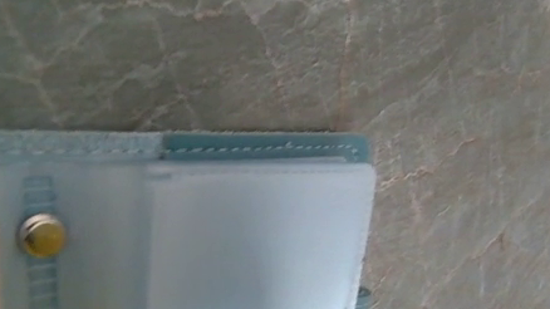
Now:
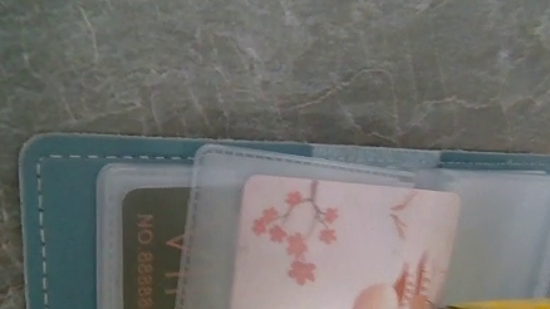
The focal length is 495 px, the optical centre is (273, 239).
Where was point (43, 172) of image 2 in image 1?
out of view
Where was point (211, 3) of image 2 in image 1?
out of view
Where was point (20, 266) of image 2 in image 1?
out of view
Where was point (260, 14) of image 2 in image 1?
out of view
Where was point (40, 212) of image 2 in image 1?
out of view
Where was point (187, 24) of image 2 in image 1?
out of view
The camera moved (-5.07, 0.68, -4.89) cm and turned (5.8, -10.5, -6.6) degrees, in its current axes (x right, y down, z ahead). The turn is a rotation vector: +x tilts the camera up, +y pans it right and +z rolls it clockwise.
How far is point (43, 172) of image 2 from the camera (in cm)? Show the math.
Same point in image 1: out of view, so can't triangulate
Depth: about 8.6 cm
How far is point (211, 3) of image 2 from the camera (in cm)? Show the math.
Same point in image 1: out of view, so can't triangulate
Depth: about 9.3 cm
